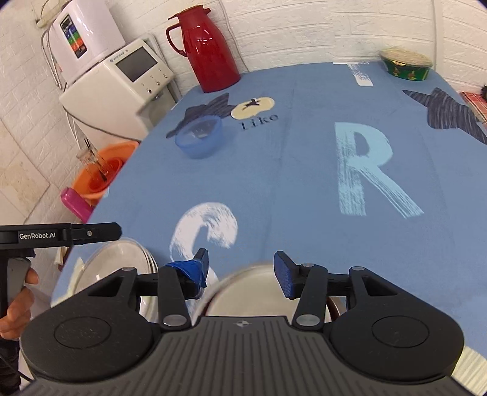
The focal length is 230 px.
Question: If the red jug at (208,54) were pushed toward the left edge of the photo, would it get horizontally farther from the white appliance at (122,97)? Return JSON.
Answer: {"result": "no"}

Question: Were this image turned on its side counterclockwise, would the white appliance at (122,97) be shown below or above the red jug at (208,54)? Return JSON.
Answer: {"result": "below"}

